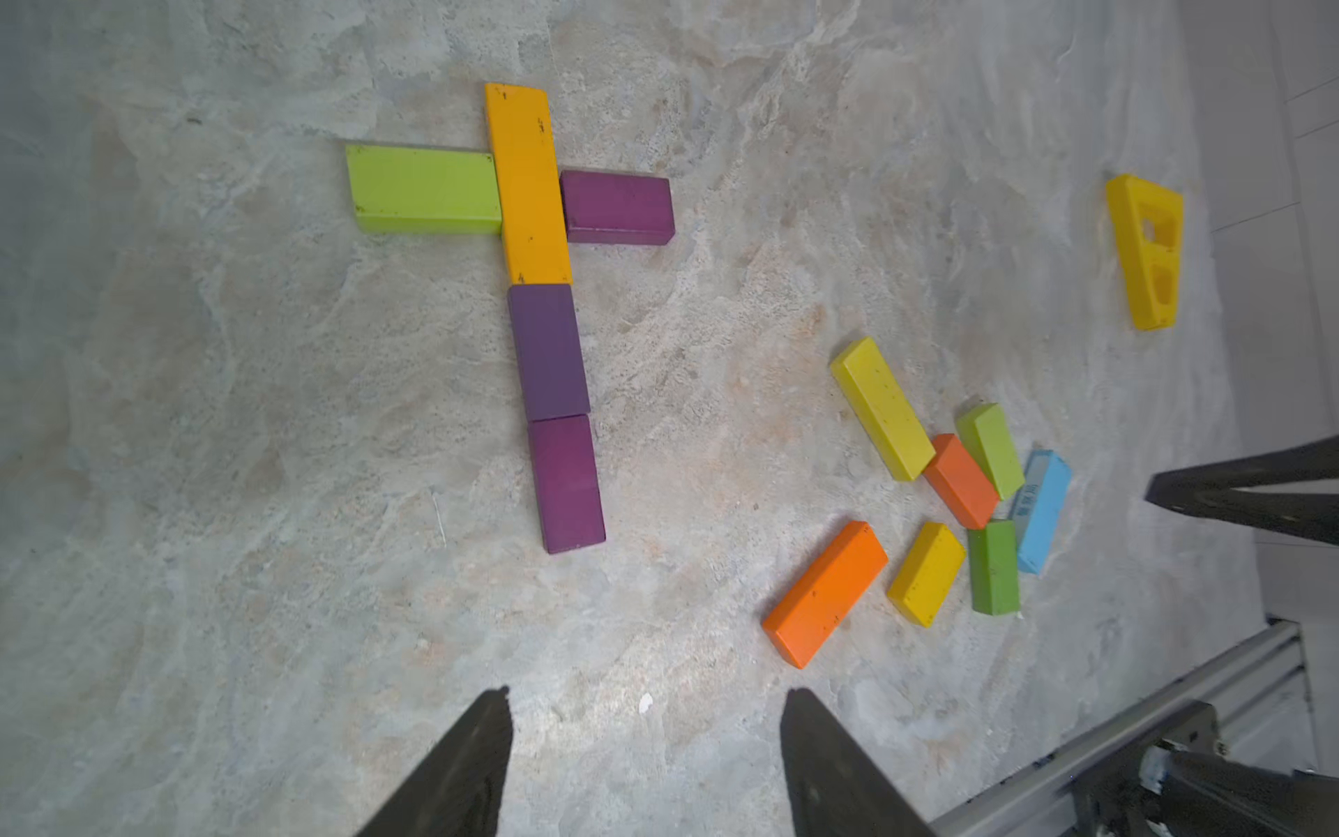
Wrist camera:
[INFO] the yellow-orange block seen at (518, 106) grasp width: 2.8 cm
[INFO] width of the orange-yellow block seen at (839, 577): 3.3 cm
[INFO] the orange-yellow block seen at (839, 577) vs the yellow-orange block seen at (518, 106) nearer camera: the yellow-orange block
[INFO] distance camera to the purple block seen at (616, 207): 23.5 cm
[INFO] the yellow-orange block seen at (518, 106) max extent: 8.8 cm
